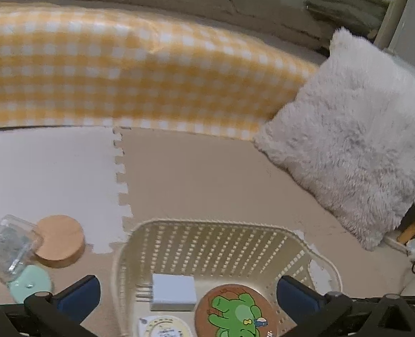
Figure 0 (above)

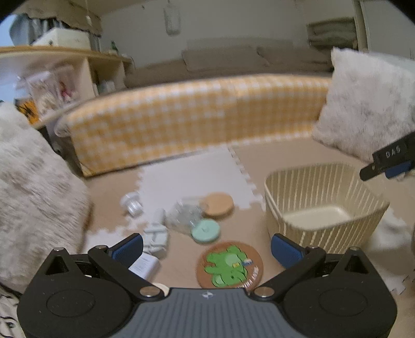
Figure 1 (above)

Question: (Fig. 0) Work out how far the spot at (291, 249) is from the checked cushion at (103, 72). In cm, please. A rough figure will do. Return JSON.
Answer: {"answer_cm": 41}

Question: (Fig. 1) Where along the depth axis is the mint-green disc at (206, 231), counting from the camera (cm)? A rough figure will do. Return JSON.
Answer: {"answer_cm": 33}

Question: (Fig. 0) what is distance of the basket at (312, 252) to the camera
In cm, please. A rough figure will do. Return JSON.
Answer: {"answer_cm": 26}

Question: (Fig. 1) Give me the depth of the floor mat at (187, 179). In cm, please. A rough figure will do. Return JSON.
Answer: {"answer_cm": 50}

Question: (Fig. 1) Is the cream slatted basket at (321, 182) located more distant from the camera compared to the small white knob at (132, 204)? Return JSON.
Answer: {"answer": false}

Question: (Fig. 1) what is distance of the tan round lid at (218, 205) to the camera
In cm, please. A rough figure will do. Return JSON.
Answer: {"answer_cm": 38}

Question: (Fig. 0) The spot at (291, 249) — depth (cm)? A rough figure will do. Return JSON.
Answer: {"answer_cm": 28}

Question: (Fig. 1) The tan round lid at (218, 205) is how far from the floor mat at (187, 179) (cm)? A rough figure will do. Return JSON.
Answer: {"answer_cm": 16}

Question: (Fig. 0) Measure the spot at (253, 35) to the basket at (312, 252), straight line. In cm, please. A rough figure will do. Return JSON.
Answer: {"answer_cm": 156}

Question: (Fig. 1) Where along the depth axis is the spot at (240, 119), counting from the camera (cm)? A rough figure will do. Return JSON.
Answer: {"answer_cm": 57}

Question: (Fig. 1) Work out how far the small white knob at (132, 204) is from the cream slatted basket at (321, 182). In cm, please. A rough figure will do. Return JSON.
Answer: {"answer_cm": 38}

